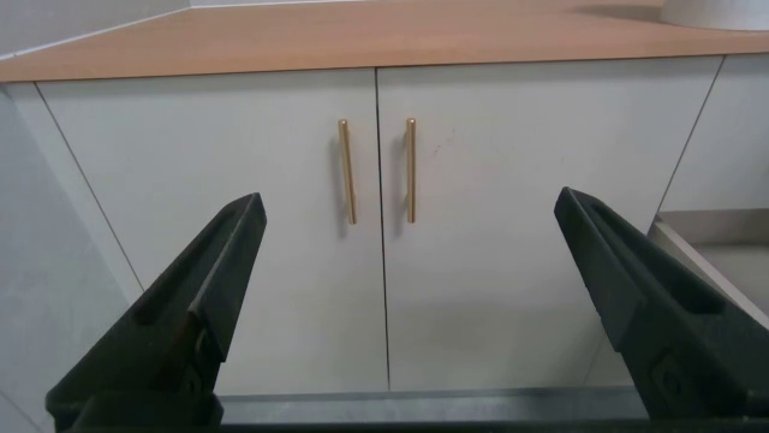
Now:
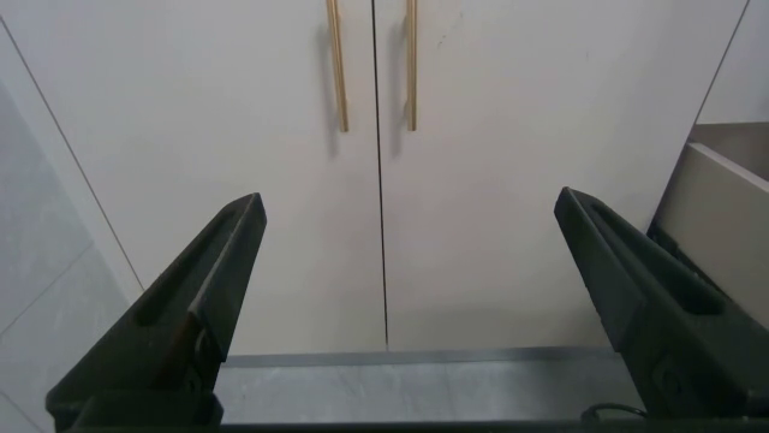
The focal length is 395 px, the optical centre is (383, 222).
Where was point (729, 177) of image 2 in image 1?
[687, 260]
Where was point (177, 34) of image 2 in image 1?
[208, 145]
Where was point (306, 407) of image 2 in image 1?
out of view
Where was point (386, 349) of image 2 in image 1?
[388, 389]
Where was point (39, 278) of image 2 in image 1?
[84, 346]
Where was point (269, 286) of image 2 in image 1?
[283, 340]
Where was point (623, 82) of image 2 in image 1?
[595, 178]
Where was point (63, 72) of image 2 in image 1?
[108, 174]
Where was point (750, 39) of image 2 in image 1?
[701, 146]
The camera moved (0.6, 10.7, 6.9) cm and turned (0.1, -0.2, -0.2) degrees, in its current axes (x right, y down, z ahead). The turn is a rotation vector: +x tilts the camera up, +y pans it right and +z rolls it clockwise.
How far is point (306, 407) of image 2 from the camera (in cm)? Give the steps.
Same point in image 1: out of view, so can't triangulate
Depth ≈ 76.5 cm
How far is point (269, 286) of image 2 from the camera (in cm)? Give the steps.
Same point in image 1: (283, 340)
Lens distortion: small
Without the rotation = (283, 340) rotated by (-0.1, 0.2, 0.2) degrees = (284, 340)
Disparity in y = 340 − 286 = 54 px
Pixels from centre = 340 − 222 = 118 px
Depth = (focal length × move down − pixels from centre × move ahead) ÷ disparity = (395 × 10.7 − 118 × 6.9) ÷ 54 = (4226.5 − 814.2) ÷ 54 = 3412.3 ÷ 54 = 63.2 cm
